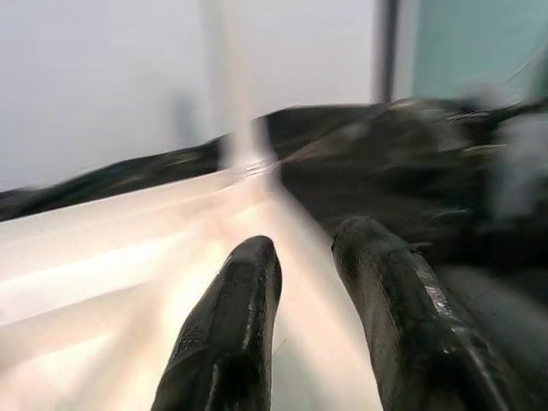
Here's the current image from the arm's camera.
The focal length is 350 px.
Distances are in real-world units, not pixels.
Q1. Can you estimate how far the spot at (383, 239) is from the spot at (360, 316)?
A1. 2 cm.

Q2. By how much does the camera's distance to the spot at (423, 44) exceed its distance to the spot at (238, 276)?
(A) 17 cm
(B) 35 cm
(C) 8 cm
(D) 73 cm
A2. (D)

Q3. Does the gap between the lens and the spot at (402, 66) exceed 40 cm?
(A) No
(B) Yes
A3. (B)

